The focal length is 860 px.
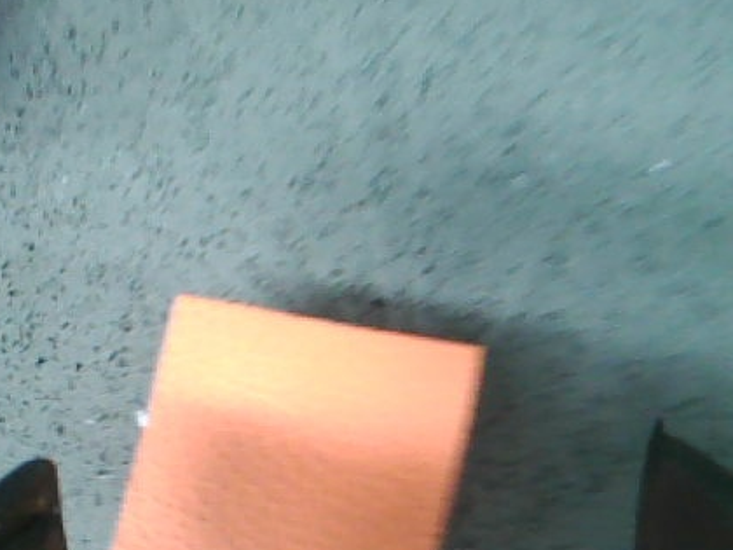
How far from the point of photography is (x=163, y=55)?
0.795ft

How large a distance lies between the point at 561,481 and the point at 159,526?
0.101 metres

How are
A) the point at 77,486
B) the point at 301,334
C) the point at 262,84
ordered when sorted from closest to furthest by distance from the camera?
the point at 301,334, the point at 77,486, the point at 262,84

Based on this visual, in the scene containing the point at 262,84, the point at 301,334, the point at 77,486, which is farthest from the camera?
the point at 262,84

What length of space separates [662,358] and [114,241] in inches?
5.72

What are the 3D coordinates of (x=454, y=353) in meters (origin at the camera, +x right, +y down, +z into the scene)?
(0.016, 0.014, 0.159)

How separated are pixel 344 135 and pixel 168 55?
0.184ft

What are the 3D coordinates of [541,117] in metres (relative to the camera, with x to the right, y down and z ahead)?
(0.047, -0.042, 0.233)

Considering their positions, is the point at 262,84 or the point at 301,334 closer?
the point at 301,334

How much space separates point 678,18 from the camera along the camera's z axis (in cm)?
23.7

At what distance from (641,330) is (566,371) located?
0.84 inches

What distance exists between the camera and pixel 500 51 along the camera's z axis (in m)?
0.238

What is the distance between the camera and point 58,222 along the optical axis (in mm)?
233

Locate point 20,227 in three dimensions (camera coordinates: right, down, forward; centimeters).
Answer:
(-9.5, -1.3, 23.3)

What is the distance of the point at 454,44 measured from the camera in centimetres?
23.9

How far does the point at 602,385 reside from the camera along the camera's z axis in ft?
0.708

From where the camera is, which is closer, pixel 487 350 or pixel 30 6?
pixel 487 350

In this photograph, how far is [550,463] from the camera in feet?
0.695

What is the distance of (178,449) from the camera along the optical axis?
15.7 cm

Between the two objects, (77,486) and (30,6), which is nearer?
(77,486)

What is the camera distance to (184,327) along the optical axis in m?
0.161

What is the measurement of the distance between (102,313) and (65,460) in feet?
0.127
